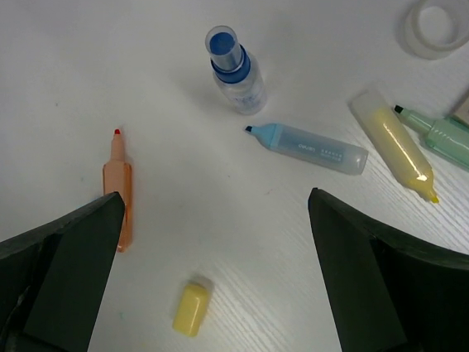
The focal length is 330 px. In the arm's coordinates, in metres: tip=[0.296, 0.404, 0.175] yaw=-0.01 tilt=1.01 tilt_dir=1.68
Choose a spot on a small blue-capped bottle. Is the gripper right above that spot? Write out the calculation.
Small blue-capped bottle: at (236, 70)
Spot straight below the gripper: (252, 197)
Error right in the image ~ 0.005 m, after correcting for the viewing angle (in raw pixels, the point is left of the landing spot)
Error up in the image ~ 0.074 m
Image right, in the arm's axes = (cos(yaw), sin(yaw)) = (cos(-0.01), sin(-0.01)) = (1.000, -0.010)
Image up, in the arm's axes = (-sin(yaw), cos(yaw)) = (0.010, 1.000)
Move = error right * image right + error up * image up = 0.005 * (1.000, -0.010) + 0.074 * (0.010, 1.000) = (0.006, 0.074) m
New position = tip + move = (0.296, 0.404) + (0.006, 0.074) = (0.302, 0.478) m
Length of the move = sqrt(0.006**2 + 0.074**2) = 0.074 m
Lined up (within 0.02 m)? 0.074 >= 0.02, so no
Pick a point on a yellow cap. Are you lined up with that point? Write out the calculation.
Yellow cap: at (190, 311)
Spot straight below the gripper: (252, 197)
Error right in the image ~ -0.053 m
Error up in the image ~ -0.096 m
Image right, in the arm's axes = (cos(yaw), sin(yaw)) = (cos(-0.01), sin(-0.01)) = (1.000, -0.010)
Image up, in the arm's axes = (-sin(yaw), cos(yaw)) = (0.010, 1.000)
Move = error right * image right + error up * image up = -0.053 * (1.000, -0.010) + (-0.096) * (0.010, 1.000) = (-0.054, -0.095) m
New position = tip + move = (0.296, 0.404) + (-0.054, -0.095) = (0.242, 0.309) m
Length of the move = sqrt((-0.054)**2 + (-0.095)**2) = 0.109 m
Lined up (within 0.02 m)? 0.109 >= 0.02, so no
